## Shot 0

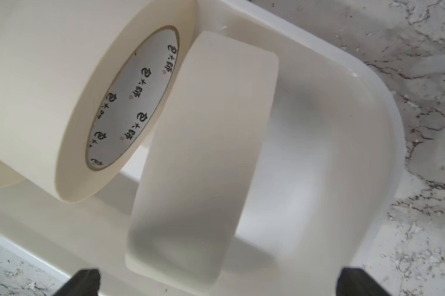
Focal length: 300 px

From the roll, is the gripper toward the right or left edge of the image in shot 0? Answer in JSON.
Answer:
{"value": "right"}
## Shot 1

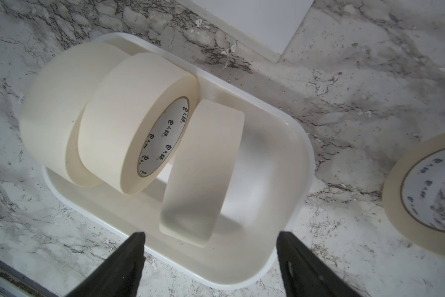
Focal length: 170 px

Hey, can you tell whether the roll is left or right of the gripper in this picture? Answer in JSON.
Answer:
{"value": "left"}
